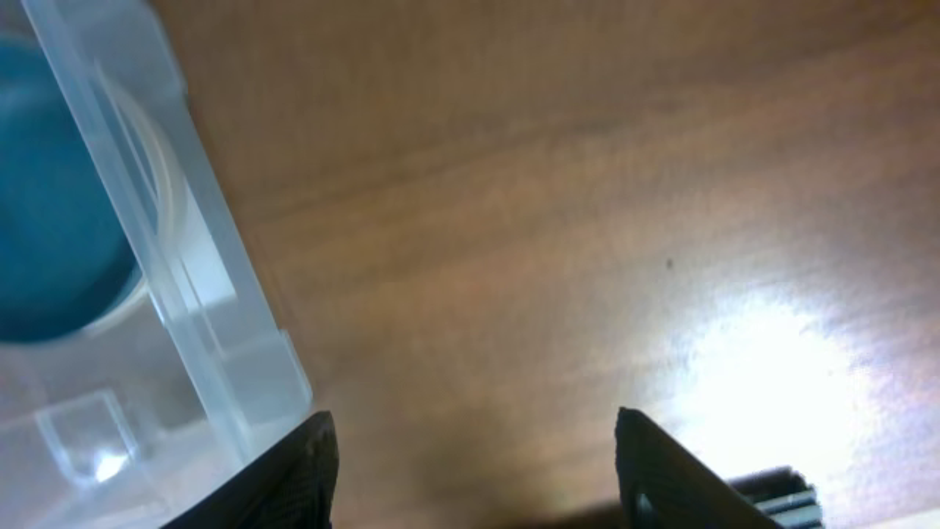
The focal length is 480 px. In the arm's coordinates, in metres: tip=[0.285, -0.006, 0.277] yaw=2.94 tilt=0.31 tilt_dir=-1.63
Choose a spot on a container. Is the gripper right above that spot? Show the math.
Container: pixel (149, 401)
Spot straight below the gripper: (483, 261)
Offset right in the image ≈ -0.292 m
Offset up in the image ≈ -0.128 m
Image right, in the arm's axes = (cos(yaw), sin(yaw)) = (cos(2.94), sin(2.94)) = (-0.980, 0.200)
Image up, in the arm's axes = (-sin(yaw), cos(yaw)) = (-0.200, -0.980)
Move = offset right × image right + offset up × image up = -0.292 × (-0.980, 0.200) + (-0.128) × (-0.200, -0.980) = (0.312, 0.067) m
Goal = tip + move = (0.285, -0.006) + (0.312, 0.067) = (0.597, 0.061) m
Length of the move = √(0.312² + 0.067²) = 0.319 m
Lined up (within 0.02 m)? 0.319 ≥ 0.02, so no
